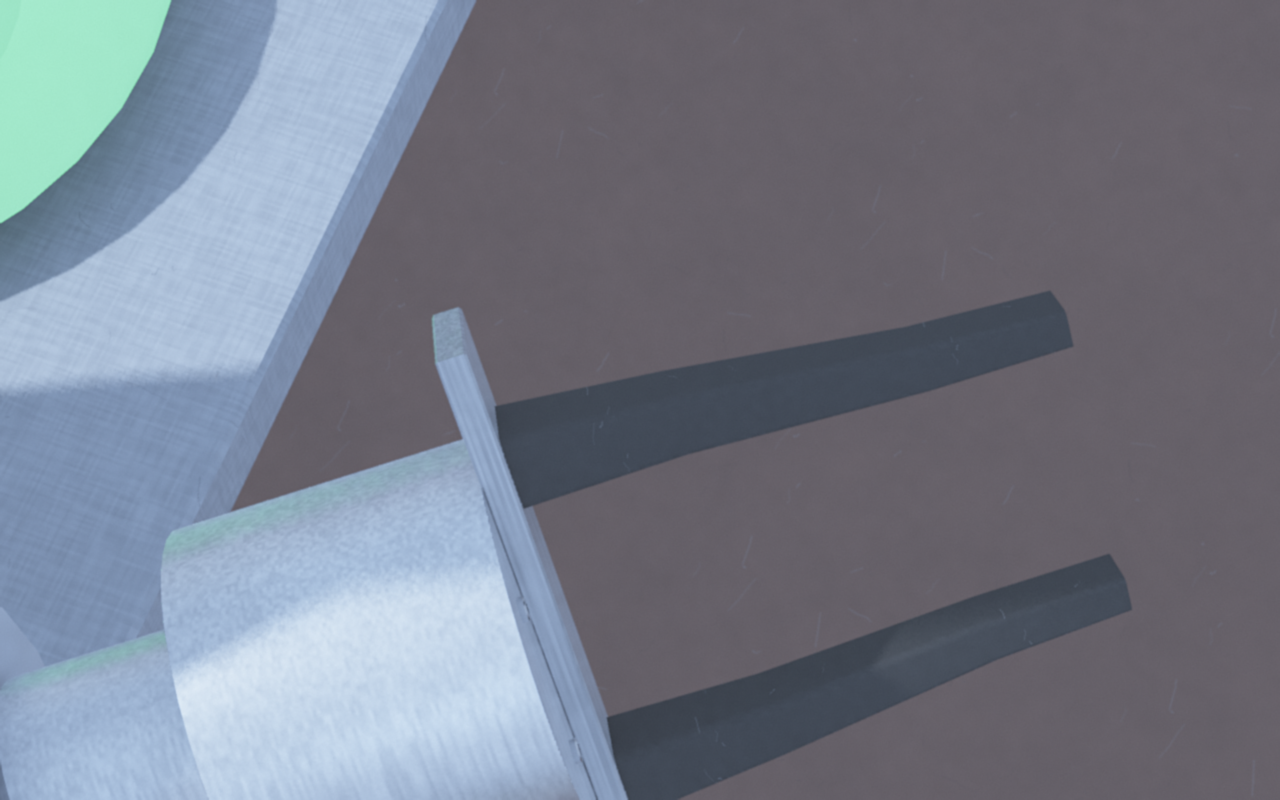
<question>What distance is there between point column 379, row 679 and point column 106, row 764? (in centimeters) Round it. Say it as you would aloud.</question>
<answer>Six centimetres.</answer>
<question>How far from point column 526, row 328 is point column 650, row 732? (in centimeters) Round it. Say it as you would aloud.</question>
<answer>One hundred twenty-three centimetres.</answer>
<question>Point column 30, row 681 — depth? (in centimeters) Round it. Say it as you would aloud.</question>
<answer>Forty-four centimetres.</answer>
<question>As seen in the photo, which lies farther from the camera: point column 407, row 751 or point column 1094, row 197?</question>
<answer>Point column 1094, row 197.</answer>
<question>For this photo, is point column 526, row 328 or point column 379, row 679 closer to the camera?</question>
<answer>Point column 379, row 679.</answer>
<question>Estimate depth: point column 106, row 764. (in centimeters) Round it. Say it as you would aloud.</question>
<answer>Forty-three centimetres.</answer>
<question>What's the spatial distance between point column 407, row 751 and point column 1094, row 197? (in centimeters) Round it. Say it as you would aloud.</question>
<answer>One hundred forty centimetres.</answer>
